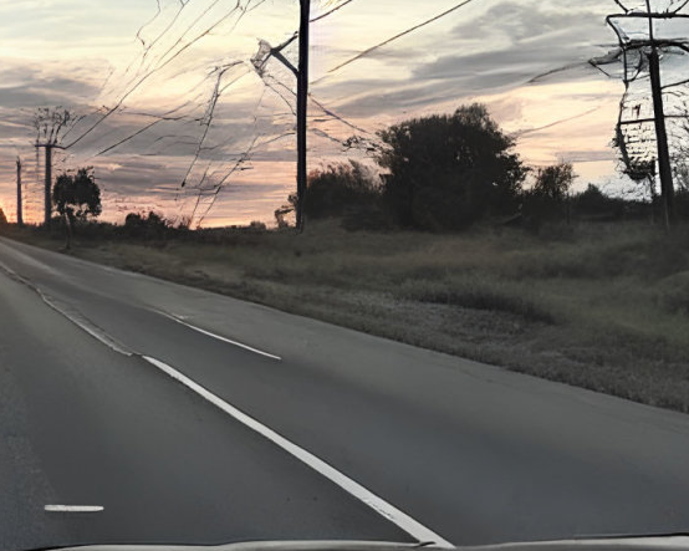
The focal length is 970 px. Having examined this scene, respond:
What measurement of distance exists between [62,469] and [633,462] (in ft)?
14.2

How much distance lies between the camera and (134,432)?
8407 millimetres

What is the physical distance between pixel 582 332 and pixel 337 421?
387 inches

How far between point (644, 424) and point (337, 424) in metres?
2.92

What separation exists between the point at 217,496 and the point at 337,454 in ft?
5.66

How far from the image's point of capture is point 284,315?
21203 millimetres

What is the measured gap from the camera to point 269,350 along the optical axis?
48.8 ft

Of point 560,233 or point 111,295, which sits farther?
point 560,233

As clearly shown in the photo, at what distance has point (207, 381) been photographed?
11.6m

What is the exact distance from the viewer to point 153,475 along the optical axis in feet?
22.5

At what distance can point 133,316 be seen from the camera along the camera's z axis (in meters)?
19.6

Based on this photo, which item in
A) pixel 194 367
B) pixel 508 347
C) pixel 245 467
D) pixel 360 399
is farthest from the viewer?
pixel 508 347

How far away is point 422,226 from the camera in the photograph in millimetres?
53262

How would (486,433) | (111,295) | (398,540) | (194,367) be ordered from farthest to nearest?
(111,295) > (194,367) > (486,433) > (398,540)

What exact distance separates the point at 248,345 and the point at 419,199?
39.4 metres

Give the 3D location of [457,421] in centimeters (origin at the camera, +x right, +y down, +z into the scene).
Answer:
(105, 137, 950)

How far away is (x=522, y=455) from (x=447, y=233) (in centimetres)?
4359

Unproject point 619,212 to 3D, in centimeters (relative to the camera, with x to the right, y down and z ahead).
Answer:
(1374, -326, 5045)

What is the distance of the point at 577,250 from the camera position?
35005 millimetres

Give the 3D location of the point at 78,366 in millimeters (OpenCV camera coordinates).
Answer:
(-3417, 1176, 12341)

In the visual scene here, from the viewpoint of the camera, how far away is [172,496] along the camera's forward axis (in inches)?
247

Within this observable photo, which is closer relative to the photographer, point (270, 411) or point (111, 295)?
point (270, 411)
